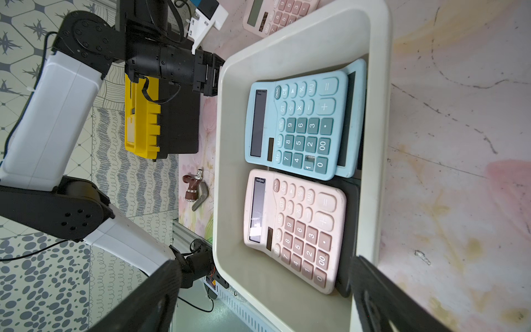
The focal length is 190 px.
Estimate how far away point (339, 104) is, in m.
0.21
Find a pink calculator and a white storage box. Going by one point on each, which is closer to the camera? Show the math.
Pink calculator: pixel (294, 213), depth ≈ 24.9 cm
White storage box: pixel (345, 31), depth ≈ 16.8 cm
Comparison: 16.8 < 24.9
Closer to the camera: white storage box
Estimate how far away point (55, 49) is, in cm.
25.3
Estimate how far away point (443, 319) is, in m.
0.21
